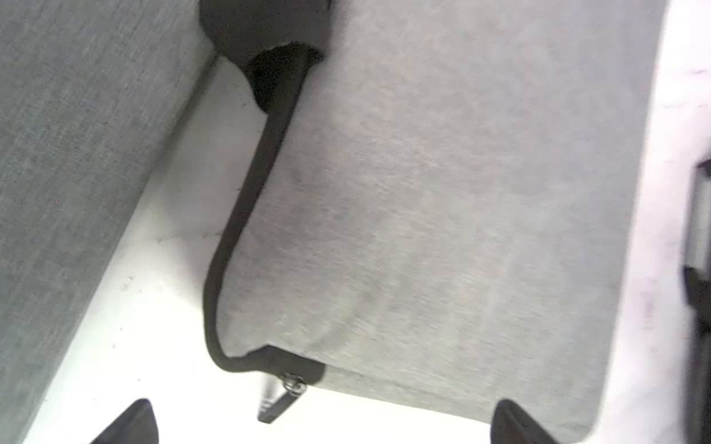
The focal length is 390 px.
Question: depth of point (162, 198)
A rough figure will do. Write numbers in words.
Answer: seventeen centimetres

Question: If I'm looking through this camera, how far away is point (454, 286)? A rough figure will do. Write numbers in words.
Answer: nineteen centimetres

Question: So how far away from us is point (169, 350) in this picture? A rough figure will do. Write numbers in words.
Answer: seventeen centimetres

